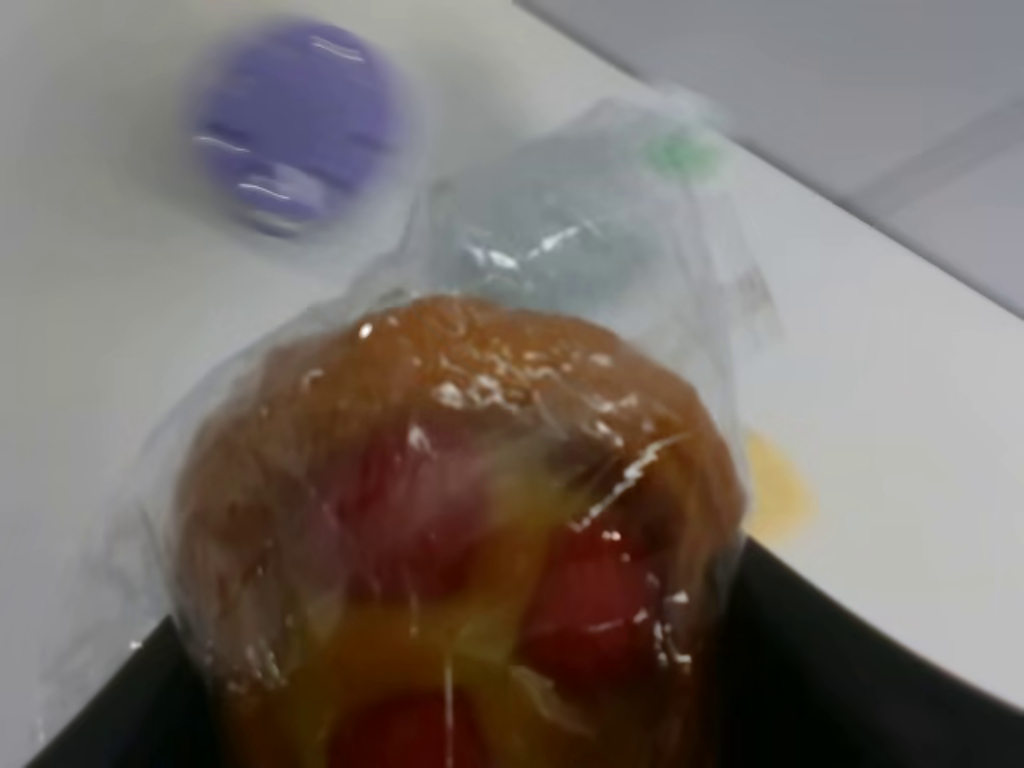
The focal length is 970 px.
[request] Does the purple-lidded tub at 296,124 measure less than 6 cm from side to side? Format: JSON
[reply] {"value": false}
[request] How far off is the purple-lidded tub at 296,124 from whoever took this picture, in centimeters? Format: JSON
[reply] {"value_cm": 41.3}
